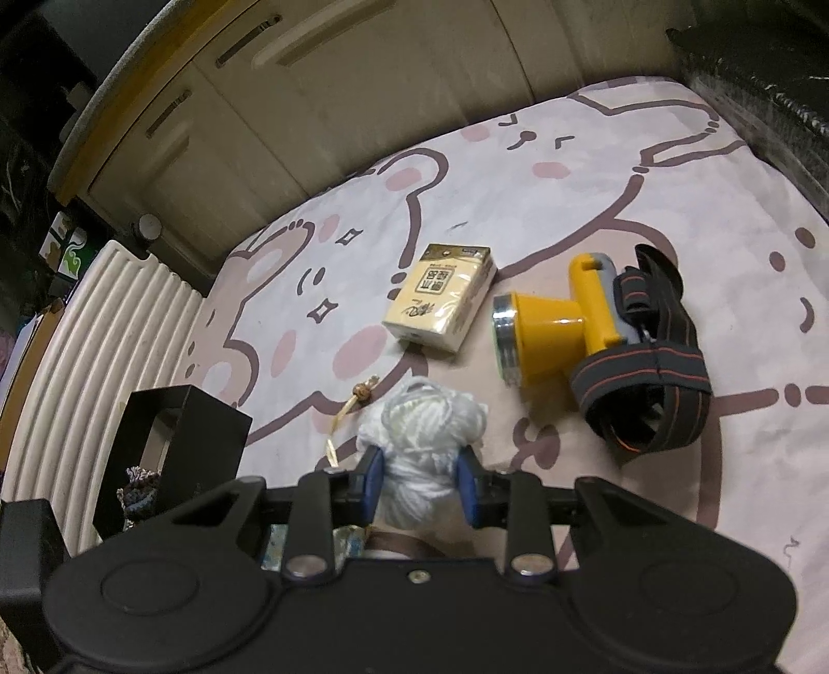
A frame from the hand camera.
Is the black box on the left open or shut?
Open

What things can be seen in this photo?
There is a bundle of white yarn, a yellow headlamp with a dark strap, a cream pack, a black box, a beaded cord and a gripper on a cartoon-print cloth.

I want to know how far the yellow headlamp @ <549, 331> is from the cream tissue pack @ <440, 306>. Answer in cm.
8.7 centimeters

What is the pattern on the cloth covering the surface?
It has cartoon animals with pink cheeks and brown outlines on a pale background.

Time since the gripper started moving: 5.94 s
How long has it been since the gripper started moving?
5.94 s

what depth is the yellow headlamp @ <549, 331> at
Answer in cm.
About 17.3 centimeters.

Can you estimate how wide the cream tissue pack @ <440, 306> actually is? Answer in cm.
About 5.6 centimeters, judging by the image.

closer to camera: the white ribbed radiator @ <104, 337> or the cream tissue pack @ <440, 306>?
The cream tissue pack is nearer.

